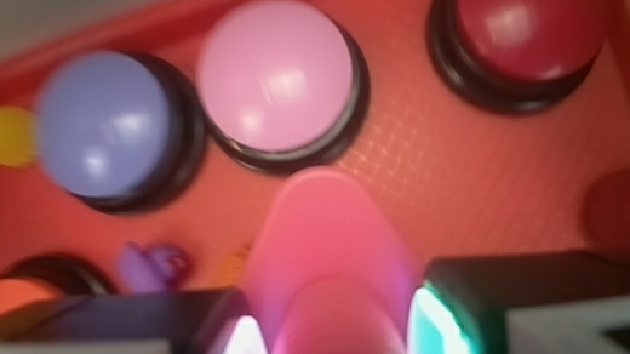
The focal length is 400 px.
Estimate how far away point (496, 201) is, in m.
0.21
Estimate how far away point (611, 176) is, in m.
0.19
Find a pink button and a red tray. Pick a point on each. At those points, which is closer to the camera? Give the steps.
Pink button: at (275, 78), depth ≈ 18.2 cm
Red tray: at (469, 180), depth ≈ 20.8 cm
Depths: 18.2 < 20.8
Answer: pink button
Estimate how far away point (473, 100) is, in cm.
20.6
